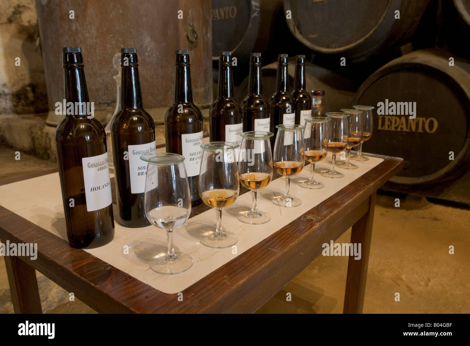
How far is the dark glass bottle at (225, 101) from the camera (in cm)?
105.0
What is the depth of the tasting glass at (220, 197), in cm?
76.4
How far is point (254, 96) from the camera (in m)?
1.168
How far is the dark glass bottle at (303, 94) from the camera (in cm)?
144.2
